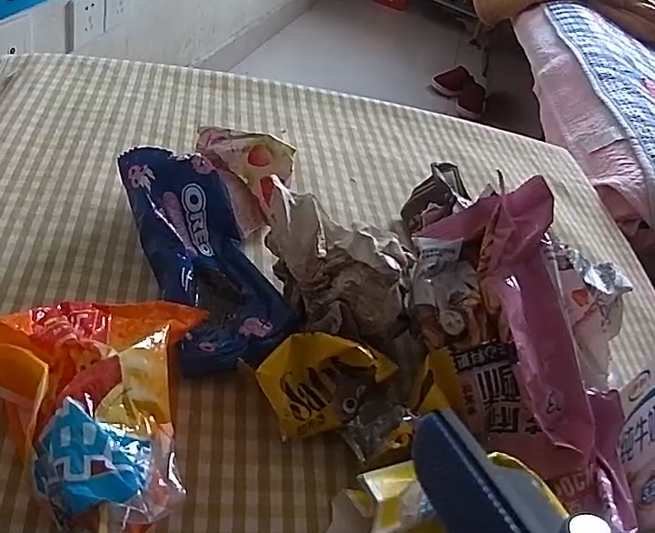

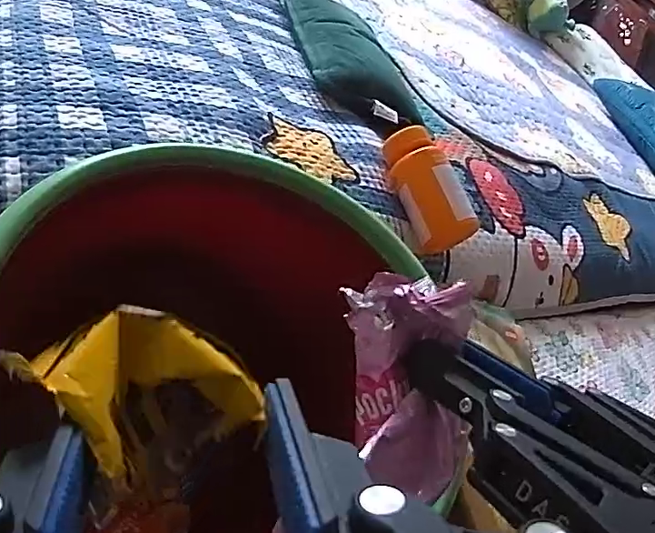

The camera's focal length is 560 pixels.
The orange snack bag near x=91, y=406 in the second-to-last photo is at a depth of 159 millimeters.
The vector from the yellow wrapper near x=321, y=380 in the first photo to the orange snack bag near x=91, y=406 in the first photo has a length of 111 millimeters.
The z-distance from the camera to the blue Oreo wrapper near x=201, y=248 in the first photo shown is 283 millimeters.
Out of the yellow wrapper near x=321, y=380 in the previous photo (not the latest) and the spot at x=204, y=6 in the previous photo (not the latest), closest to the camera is the yellow wrapper near x=321, y=380 in the previous photo (not the latest).
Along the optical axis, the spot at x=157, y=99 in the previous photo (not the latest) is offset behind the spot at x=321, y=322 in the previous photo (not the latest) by 142 millimeters.
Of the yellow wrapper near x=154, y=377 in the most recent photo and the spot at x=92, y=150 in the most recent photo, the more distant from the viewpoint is the spot at x=92, y=150 in the most recent photo.
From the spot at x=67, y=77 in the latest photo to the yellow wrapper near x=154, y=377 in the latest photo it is 352 millimeters.
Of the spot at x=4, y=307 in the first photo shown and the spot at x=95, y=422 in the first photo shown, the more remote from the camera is the spot at x=4, y=307 in the first photo shown.
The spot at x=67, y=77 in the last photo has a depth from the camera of 377 millimeters.
